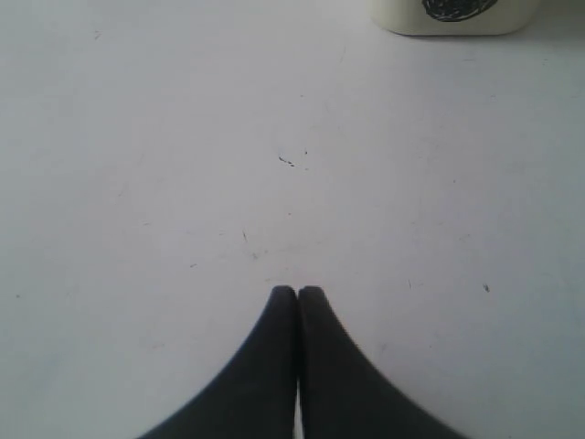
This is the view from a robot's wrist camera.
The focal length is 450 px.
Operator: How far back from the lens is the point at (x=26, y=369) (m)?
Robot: 0.233 m
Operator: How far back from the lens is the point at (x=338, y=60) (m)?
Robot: 0.433 m
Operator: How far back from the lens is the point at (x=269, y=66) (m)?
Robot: 0.431 m
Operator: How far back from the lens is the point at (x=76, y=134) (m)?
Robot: 0.368 m
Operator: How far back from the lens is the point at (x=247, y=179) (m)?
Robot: 0.327 m
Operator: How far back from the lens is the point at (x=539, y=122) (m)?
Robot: 0.367 m
